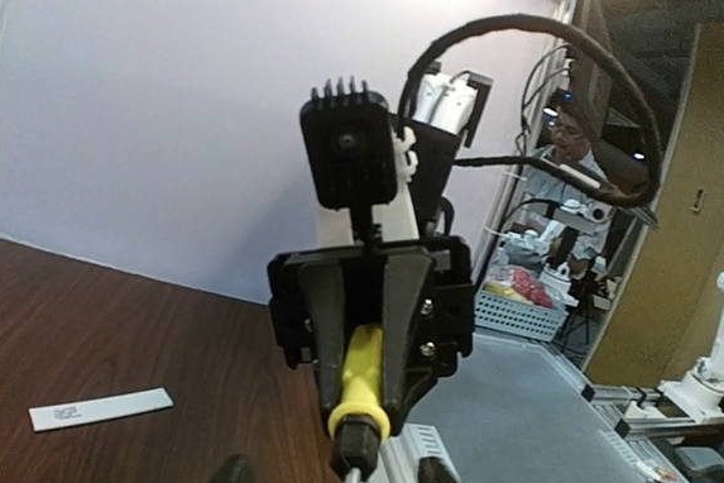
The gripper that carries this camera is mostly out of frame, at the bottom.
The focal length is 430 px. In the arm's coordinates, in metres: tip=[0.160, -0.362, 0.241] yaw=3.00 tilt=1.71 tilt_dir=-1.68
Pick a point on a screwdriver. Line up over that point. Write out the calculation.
Screwdriver: pixel (358, 422)
Going straight down, the gripper lands: below the picture
Offset right in the picture: about 0.008 m
Offset up in the picture: about 0.025 m
Picture right, in the arm's axes = (cos(yaw), sin(yaw)) = (cos(3.00), sin(3.00)) = (-0.990, 0.141)
Picture up, in the arm's axes = (-sin(yaw), cos(yaw)) = (-0.141, -0.990)
Move = offset right * picture right + offset up * picture up = 0.008 * (-0.990, 0.141) + 0.025 * (-0.141, -0.990) = (-0.011, -0.024) m
Goal = tip + move = (0.160, -0.362) + (-0.011, -0.024) = (0.149, -0.386) m
Length of the move = sqrt((-0.011)^2 + (-0.024)^2) = 0.026 m
Lined up before the move (within 0.02 m)? 0.026 >= 0.02, so no
